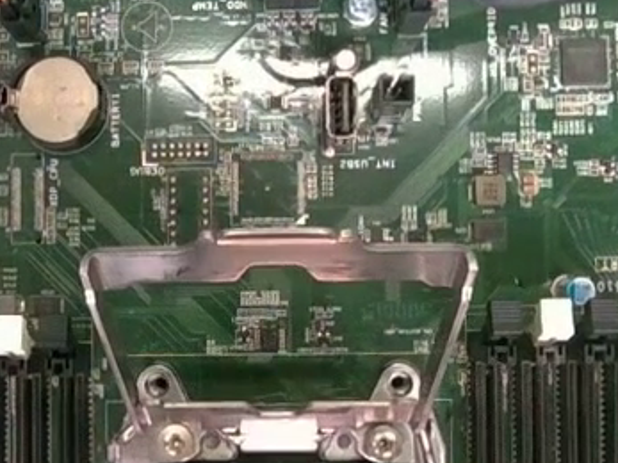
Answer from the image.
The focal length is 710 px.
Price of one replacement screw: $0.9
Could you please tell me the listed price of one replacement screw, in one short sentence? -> One replacement screw is listed at $0.9.
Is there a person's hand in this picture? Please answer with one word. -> No
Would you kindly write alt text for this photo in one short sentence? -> A green computer motherboard with a metal bracket, seen from above.
Let me know the depth of the point at [376, 91]. Roughly is fine. Write numbers in words. -> one hundred sixty-seven millimetres
Camera-to-cpu cover @ [196, 253] range? Roughly is fine. Write numbers in words. -> one hundred sixty-three millimetres
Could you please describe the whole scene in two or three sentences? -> The photo looks down on a green circuit board filled with small electronic components. A metal bracket with screws stands at the lower centre, with rows of dark slots on either side of it. A round, silver coin battery sits at the upper left, and an upright USB port is near the top centre.
